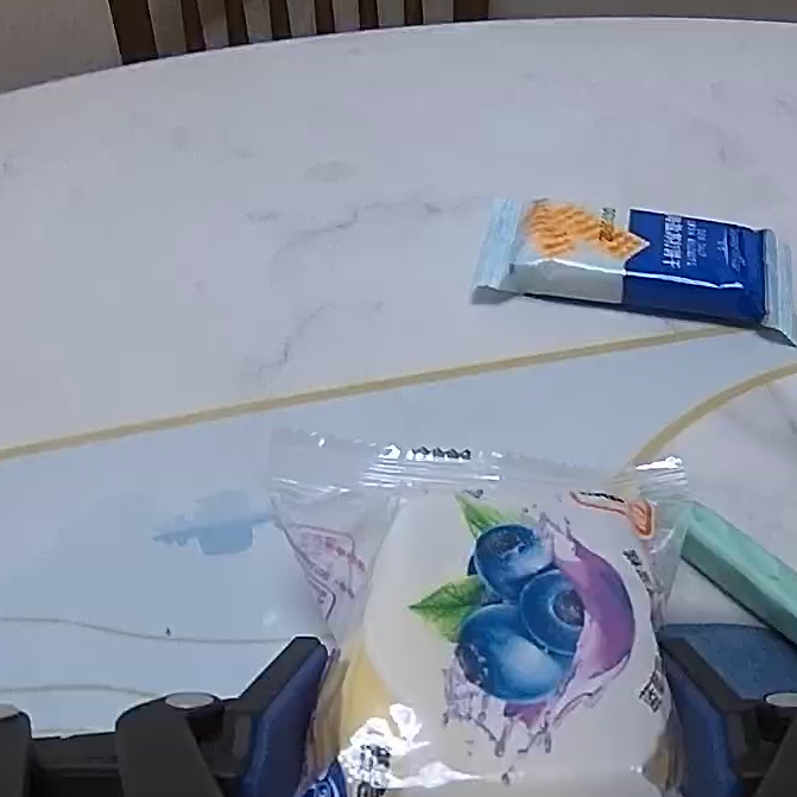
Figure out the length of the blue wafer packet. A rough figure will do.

It's about 10 centimeters long.

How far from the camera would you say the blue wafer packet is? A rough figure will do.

Depth: 25 centimeters.

